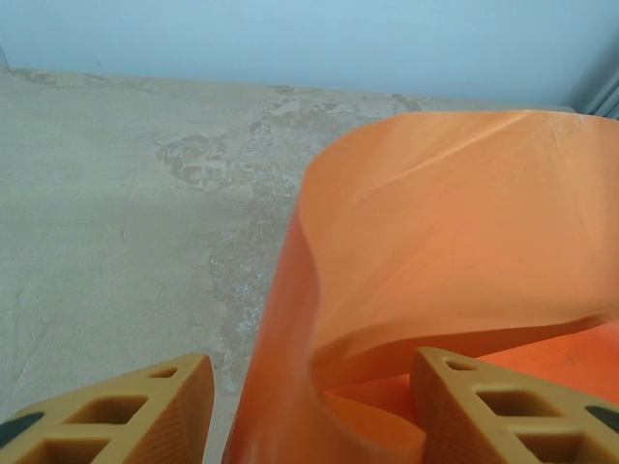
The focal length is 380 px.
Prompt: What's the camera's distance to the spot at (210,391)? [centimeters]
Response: Close to 9.3 cm.

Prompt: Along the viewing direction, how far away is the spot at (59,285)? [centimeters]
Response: The camera is 25.2 cm from the spot at (59,285).

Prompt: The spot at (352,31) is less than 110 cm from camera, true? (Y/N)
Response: Y

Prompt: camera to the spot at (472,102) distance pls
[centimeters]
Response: Close to 58.1 cm.

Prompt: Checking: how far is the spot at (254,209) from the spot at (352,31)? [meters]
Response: roughly 0.323 m

